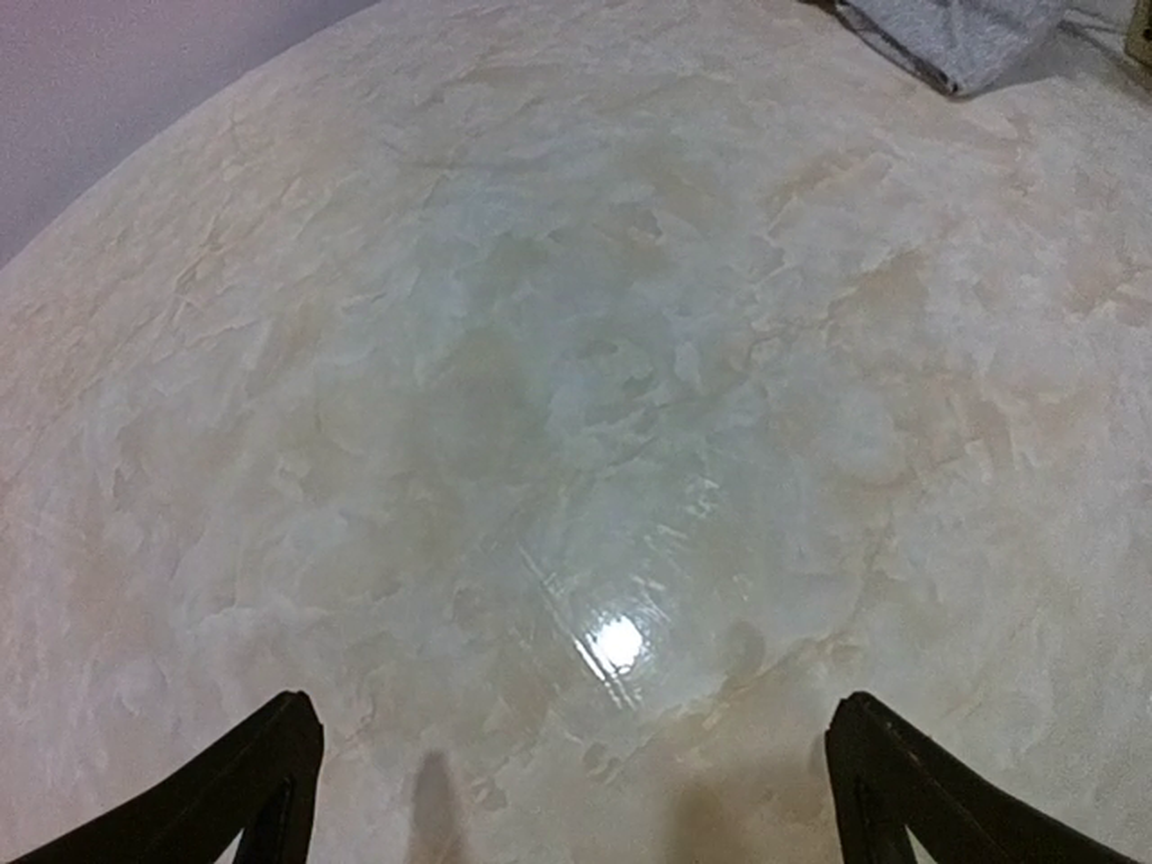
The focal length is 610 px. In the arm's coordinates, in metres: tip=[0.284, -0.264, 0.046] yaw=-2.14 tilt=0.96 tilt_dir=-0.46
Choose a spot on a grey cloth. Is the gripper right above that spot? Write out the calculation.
Grey cloth: pixel (958, 44)
Going straight down, the gripper lands at: (601, 741)
Gap right in the picture ≈ 0.202 m
Gap up in the picture ≈ 0.294 m
Picture right, in the arm's axes = (cos(yaw), sin(yaw)) = (cos(-2.14), sin(-2.14)) = (-0.539, -0.842)
Picture up, in the arm's axes = (-sin(yaw), cos(yaw)) = (0.842, -0.539)
Move = gap right · picture right + gap up · picture up = 0.202 · (-0.539, -0.842) + 0.294 · (0.842, -0.539) = (0.139, -0.329) m
New position = tip + move = (0.284, -0.264) + (0.139, -0.329) = (0.423, -0.593) m
Length of the move = √(0.139² + (-0.329)²) = 0.357 m
Lined up (within 0.02 m)? 0.357 ≥ 0.02, so no
